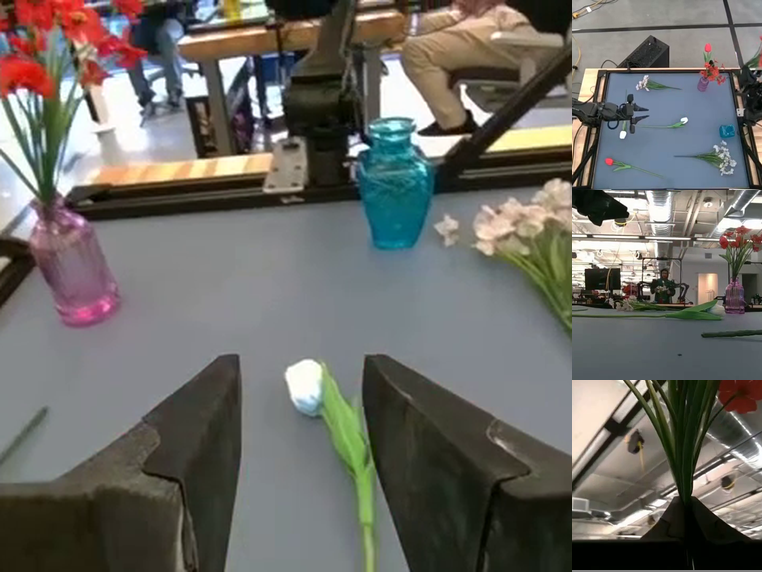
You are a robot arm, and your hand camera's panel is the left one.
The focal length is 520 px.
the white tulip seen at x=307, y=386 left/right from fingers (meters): right by 0.03
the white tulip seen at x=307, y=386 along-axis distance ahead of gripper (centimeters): 23
